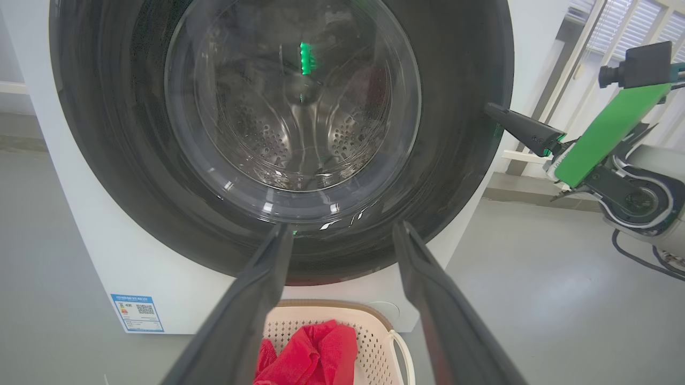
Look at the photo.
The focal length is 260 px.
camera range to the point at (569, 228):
1.167 meters
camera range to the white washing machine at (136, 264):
0.389 meters
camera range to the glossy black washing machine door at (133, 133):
0.277 meters
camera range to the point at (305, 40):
0.296 meters
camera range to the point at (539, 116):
1.319 meters
